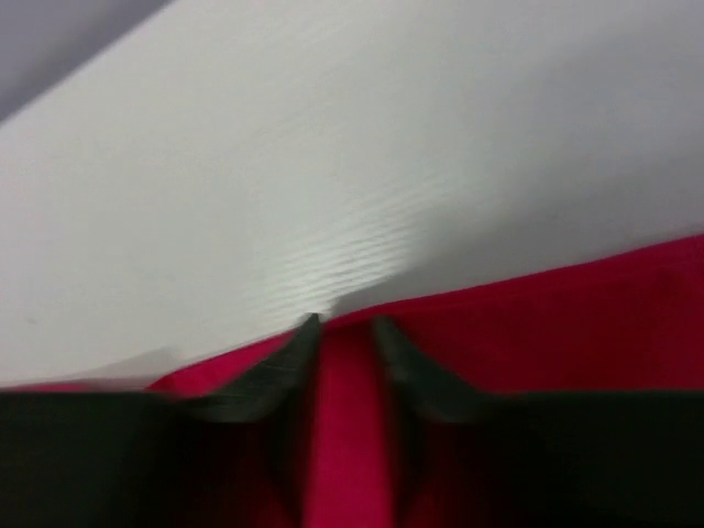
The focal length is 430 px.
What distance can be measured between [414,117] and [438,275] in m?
0.051

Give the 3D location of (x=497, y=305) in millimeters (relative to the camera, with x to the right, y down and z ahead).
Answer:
(44, 13, 129)

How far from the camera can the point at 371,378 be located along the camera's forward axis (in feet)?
0.484

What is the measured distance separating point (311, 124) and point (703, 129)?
0.372 feet

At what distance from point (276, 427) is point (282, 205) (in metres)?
0.097

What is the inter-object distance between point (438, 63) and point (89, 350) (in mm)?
191

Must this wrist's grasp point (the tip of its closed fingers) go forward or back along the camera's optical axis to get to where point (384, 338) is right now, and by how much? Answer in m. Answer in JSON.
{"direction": "back", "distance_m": 0.035}

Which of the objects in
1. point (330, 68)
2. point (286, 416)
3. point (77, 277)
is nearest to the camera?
point (286, 416)

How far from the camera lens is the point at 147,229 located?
17.9 cm

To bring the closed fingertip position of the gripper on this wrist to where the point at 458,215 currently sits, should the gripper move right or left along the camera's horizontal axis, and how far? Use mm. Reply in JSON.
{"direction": "right", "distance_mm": 37}

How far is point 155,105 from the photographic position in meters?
0.170

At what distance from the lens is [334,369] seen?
15.1cm

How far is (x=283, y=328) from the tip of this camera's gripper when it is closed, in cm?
2.7

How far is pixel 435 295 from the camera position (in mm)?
142

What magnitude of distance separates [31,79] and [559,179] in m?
0.220

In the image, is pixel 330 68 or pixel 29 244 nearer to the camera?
pixel 330 68

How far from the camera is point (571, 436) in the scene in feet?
0.101

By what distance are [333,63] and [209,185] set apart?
65mm

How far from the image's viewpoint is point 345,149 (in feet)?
0.481

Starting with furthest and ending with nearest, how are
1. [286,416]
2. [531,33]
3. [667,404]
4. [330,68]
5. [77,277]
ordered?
[77,277]
[330,68]
[531,33]
[286,416]
[667,404]

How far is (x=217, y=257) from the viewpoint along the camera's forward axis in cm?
16.9

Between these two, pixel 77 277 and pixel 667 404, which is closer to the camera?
pixel 667 404

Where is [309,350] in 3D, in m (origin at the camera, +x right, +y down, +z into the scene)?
(-0.010, 0.023, 0.113)

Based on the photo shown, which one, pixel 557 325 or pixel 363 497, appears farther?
pixel 363 497

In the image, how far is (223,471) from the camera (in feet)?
0.173

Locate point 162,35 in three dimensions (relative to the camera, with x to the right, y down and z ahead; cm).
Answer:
(-7.2, -8.8, 16.5)

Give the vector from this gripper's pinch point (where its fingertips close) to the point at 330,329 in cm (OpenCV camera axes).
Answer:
(-0.4, 0.5, 0.2)
